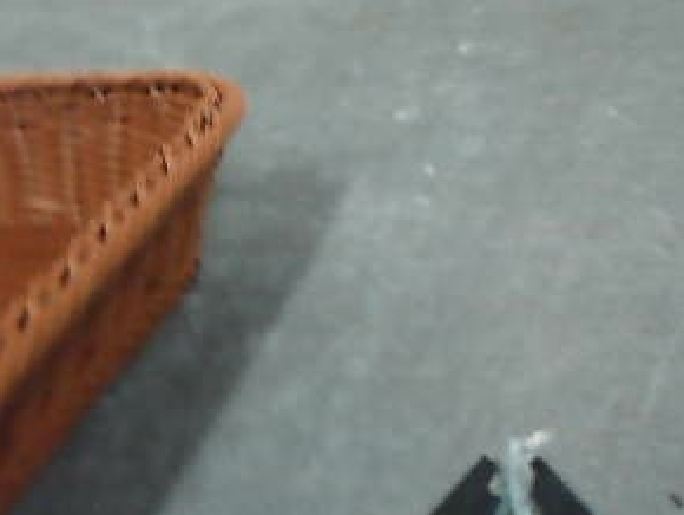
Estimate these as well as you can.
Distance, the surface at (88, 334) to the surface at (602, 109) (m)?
About 0.262 m.
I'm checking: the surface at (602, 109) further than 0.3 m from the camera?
Yep.
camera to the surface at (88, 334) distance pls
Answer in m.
About 0.337 m.
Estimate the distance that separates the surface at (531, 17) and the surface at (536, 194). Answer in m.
About 0.201 m.
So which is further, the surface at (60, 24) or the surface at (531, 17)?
The surface at (60, 24).
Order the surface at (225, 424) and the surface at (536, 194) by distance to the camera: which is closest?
The surface at (225, 424).
